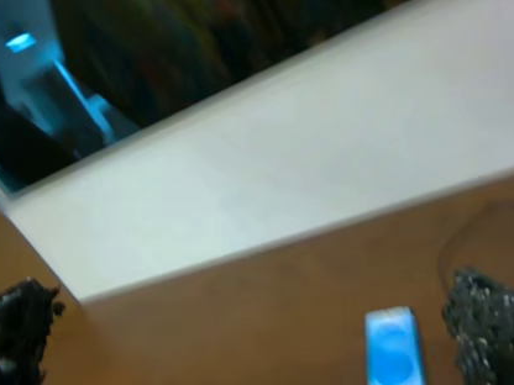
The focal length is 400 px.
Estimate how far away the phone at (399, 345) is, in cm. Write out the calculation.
Actual size ≈ 7.1 cm
Edges: (367, 347), (418, 345)
Apparent size = sqrt((418 - 367)^2 + (347 - 345)^2) = 51 px
Depth = focal length * actual size / apparent size = 400 * 7.1 / 51 = 55.7 cm
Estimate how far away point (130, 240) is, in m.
1.078
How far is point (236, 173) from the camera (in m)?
0.915
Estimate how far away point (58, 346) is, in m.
1.068
